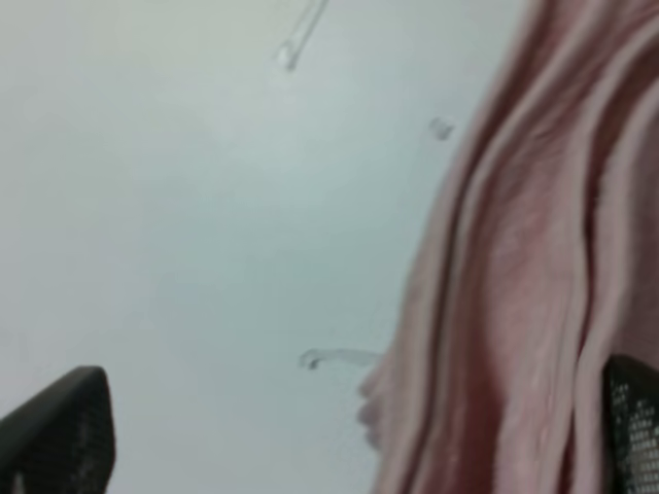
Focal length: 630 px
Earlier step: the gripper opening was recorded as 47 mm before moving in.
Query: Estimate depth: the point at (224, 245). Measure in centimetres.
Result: Approximately 21.9 centimeters.
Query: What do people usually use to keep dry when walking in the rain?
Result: An umbrella
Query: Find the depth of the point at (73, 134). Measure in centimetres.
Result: Around 24.0 centimeters.
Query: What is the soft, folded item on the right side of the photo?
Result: A piece of cloth
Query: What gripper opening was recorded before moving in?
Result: The recorded gripper opening was 47 mm.
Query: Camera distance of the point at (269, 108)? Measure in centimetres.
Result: 21.6 centimeters.
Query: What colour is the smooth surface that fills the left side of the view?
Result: Pale bluish white
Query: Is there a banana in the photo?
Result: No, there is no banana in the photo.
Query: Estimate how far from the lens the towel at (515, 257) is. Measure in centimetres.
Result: It's 17.2 centimeters away.
